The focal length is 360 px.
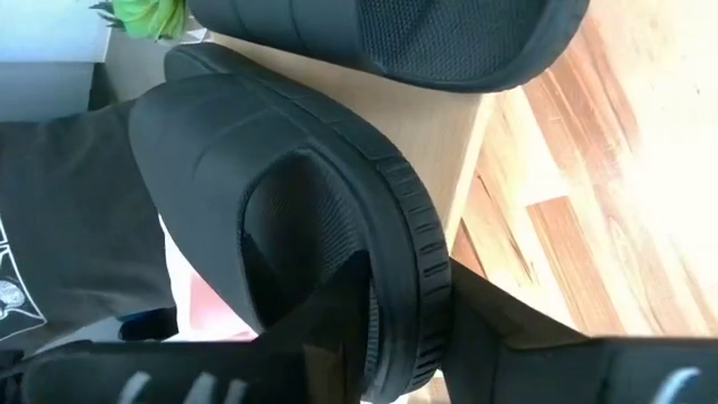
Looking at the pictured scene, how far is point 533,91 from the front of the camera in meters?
0.257

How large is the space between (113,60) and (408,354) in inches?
167.82

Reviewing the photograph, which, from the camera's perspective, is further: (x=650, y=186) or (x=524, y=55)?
(x=650, y=186)

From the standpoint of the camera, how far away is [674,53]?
204 mm

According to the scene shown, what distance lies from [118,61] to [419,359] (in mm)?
4179

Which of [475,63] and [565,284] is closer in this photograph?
[475,63]

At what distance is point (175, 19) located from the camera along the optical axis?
0.941ft

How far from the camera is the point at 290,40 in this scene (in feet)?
0.388

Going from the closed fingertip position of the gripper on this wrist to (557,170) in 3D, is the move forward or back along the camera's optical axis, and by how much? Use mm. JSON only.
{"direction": "forward", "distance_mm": 153}

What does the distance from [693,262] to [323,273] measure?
0.241 meters

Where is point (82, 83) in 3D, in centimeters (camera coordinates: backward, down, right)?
(-349.8, -117.1, -275.2)

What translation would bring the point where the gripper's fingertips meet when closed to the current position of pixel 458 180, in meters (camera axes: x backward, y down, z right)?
(-0.038, -0.028, 0.027)

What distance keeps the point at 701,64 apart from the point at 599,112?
0.169ft

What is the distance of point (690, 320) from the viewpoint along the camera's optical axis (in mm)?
235

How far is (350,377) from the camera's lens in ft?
0.223

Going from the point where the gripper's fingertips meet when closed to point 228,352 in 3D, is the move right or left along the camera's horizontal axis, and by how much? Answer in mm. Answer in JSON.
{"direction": "left", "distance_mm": 24}

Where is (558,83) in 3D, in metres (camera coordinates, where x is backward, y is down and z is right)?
(-0.246, -0.082, 0.130)

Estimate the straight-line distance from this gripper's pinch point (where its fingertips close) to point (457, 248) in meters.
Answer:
0.241

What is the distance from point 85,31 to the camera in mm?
3103

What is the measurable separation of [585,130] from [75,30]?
4079mm

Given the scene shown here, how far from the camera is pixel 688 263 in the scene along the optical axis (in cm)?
22.7

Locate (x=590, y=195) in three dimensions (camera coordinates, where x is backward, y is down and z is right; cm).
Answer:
(-25.3, -0.6, 15.6)

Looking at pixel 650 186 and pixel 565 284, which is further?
pixel 565 284

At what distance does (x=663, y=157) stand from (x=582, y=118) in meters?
0.051

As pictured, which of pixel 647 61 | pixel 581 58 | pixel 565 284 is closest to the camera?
pixel 647 61

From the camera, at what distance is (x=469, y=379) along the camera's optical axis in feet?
0.238

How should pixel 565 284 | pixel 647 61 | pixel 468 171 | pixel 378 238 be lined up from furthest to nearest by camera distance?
pixel 565 284
pixel 647 61
pixel 468 171
pixel 378 238
